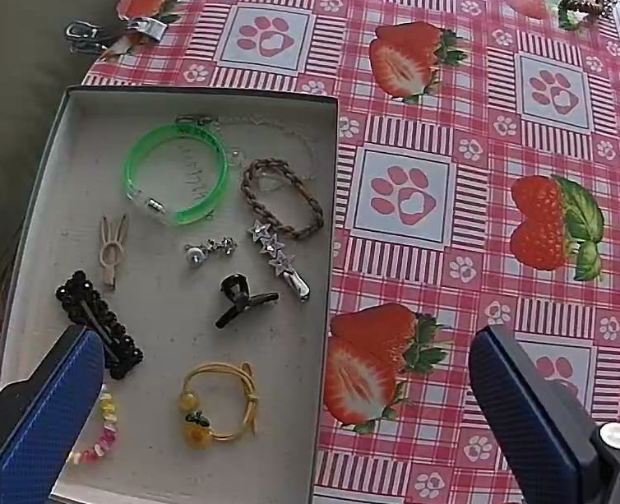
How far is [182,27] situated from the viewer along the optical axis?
39.8 centimetres

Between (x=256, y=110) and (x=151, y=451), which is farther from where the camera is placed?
(x=256, y=110)

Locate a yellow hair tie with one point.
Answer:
(218, 404)

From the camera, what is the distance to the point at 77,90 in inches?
13.33

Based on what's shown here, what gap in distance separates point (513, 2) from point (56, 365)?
0.48 m

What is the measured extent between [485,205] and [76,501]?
344 millimetres

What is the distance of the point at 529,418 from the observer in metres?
0.09

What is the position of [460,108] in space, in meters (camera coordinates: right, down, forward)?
(0.120, -0.110, 0.376)

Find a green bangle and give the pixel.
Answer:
(177, 174)

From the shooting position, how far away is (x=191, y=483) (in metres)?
0.30

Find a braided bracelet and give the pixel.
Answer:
(284, 196)

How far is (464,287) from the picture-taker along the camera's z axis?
0.34 metres

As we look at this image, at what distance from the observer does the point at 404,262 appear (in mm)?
343

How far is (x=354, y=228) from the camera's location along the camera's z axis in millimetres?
350

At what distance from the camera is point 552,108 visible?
1.248 feet

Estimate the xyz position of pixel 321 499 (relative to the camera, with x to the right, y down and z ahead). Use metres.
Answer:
(0.009, 0.161, 0.302)

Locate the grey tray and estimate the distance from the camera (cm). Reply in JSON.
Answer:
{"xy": [52, 211], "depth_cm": 33.6}

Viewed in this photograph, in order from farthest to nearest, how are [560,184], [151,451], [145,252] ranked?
[560,184], [145,252], [151,451]

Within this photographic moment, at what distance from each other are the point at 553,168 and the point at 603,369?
0.16 meters

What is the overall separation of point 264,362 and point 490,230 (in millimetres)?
183

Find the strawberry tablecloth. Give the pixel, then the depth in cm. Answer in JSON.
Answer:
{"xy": [545, 170], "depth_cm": 36.5}

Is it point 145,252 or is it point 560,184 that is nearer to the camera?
point 145,252
